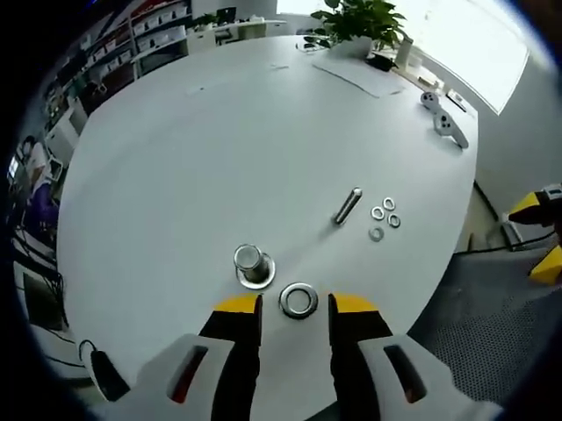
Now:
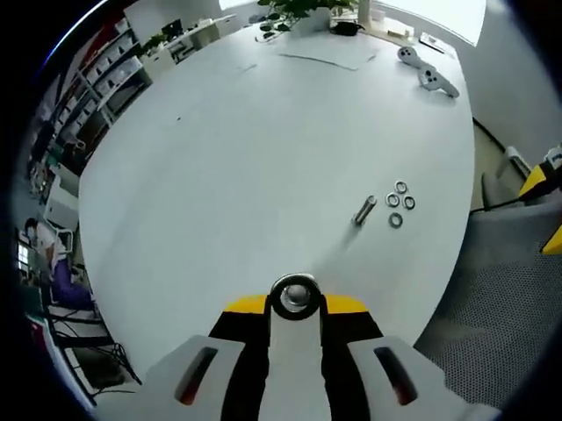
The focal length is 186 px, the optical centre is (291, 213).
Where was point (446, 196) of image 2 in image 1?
[433, 227]
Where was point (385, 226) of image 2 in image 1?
[365, 236]
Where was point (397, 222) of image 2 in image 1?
[378, 235]
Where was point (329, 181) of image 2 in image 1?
[320, 179]
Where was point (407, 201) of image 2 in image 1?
[392, 219]
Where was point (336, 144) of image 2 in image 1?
[337, 150]
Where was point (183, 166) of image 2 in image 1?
[189, 129]
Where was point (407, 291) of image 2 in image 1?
hidden
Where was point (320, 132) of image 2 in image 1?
[326, 136]
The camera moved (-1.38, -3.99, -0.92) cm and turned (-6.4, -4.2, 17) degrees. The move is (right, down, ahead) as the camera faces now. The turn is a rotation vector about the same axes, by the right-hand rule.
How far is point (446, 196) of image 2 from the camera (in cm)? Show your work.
In image 1: (433, 227)
Lens distortion: too large to triangulate
Depth by eye ≈ 20.4 cm
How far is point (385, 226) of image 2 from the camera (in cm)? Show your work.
In image 1: (365, 236)
Lens distortion: too large to triangulate
Depth by eye ≈ 20.4 cm
